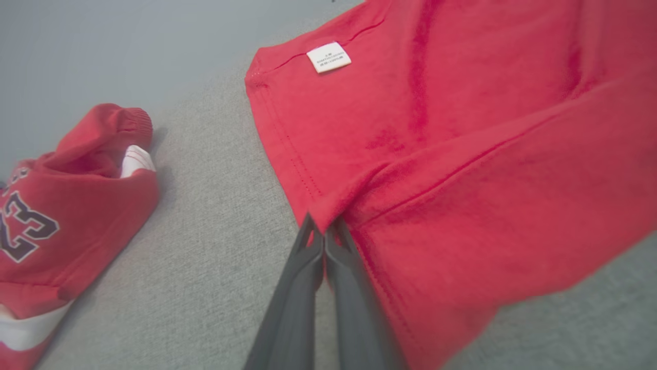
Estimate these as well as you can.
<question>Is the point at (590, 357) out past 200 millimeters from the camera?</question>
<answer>no</answer>
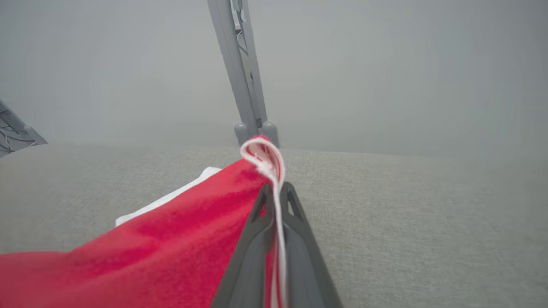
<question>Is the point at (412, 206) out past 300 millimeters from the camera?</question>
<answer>no</answer>
